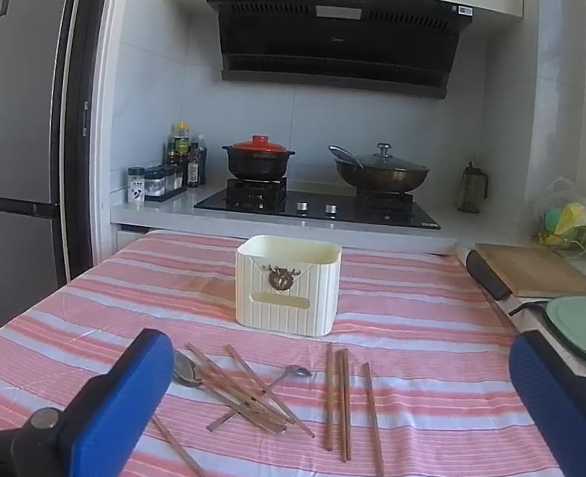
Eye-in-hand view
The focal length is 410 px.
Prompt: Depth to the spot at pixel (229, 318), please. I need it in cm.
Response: 68.7

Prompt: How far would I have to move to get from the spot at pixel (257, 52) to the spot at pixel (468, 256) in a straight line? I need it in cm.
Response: 105.0

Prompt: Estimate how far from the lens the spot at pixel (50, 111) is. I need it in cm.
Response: 105.1

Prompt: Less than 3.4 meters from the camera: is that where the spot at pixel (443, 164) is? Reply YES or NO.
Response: YES.

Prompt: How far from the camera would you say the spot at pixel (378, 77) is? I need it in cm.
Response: 143.4

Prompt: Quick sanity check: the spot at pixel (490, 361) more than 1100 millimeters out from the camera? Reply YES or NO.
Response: NO.

